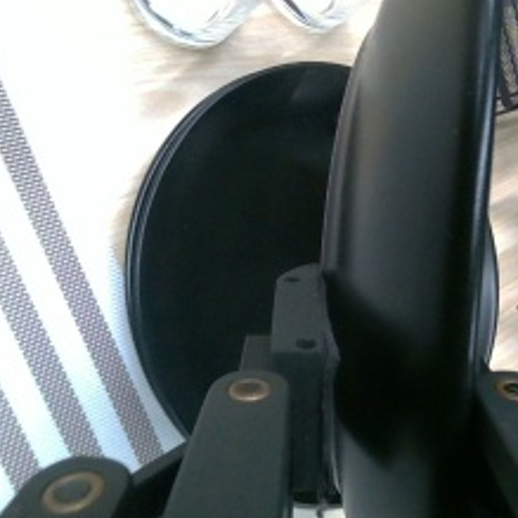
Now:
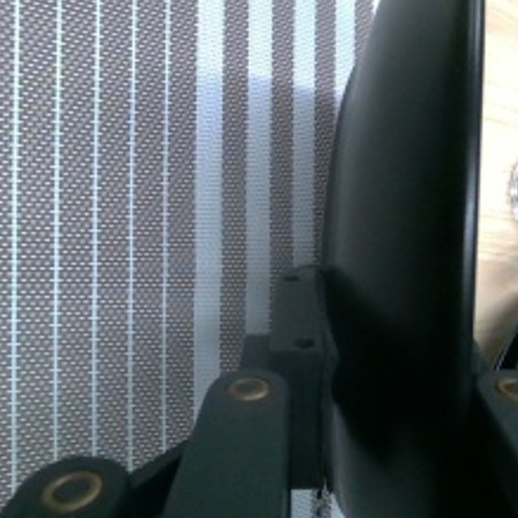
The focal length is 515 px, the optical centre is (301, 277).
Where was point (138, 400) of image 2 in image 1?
out of view
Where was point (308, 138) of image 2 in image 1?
out of view
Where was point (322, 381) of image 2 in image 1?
on the gripper
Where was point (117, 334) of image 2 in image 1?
out of view
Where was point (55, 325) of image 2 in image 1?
out of view
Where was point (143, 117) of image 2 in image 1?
out of view
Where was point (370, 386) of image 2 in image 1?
on the gripper
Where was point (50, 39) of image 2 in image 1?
out of view
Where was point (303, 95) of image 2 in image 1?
out of view
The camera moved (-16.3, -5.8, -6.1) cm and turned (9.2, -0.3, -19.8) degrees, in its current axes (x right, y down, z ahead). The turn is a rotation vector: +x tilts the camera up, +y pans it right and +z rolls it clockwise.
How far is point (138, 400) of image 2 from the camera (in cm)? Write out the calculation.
In image 1: out of view, so can't triangulate
Depth ≈ 19.4 cm
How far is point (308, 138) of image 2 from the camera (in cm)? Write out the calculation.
In image 1: out of view, so can't triangulate
Depth ≈ 23.4 cm
